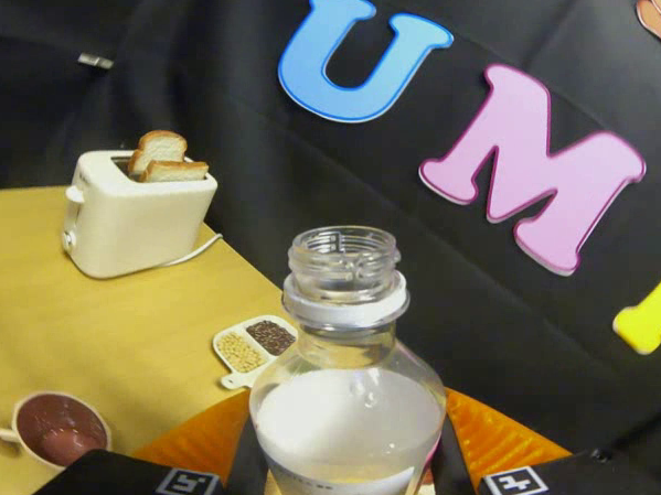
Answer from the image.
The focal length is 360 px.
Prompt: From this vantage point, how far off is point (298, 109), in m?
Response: 0.658 metres

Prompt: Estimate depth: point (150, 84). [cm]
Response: 76.7 centimetres

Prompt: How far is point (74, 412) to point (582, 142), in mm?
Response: 778 millimetres

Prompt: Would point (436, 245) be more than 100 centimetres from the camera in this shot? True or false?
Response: false

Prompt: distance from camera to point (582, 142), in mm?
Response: 490 millimetres

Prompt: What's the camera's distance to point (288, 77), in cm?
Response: 65.1 centimetres

